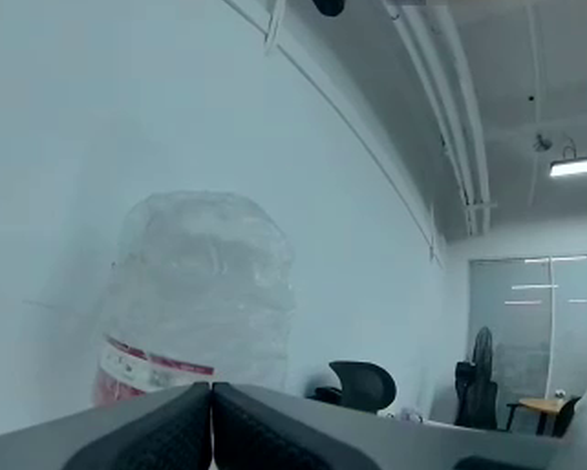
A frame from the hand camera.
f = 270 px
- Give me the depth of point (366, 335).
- around 124.1cm
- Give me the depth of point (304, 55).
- around 104.1cm
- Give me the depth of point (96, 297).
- around 35.3cm
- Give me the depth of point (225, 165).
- around 62.6cm
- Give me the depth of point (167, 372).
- around 23.1cm
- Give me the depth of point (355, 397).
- around 77.1cm
